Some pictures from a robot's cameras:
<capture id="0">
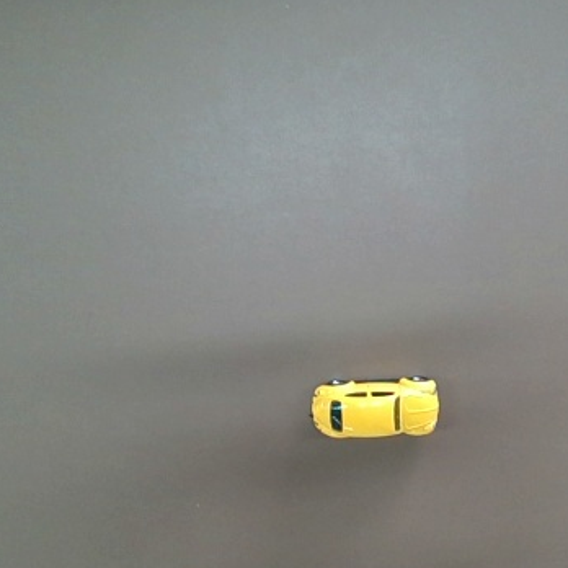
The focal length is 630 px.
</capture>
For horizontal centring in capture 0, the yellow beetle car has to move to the left.
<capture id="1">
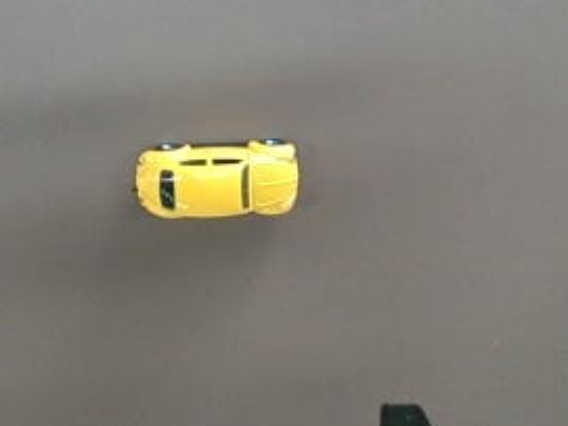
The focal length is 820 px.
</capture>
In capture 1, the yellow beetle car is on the left.
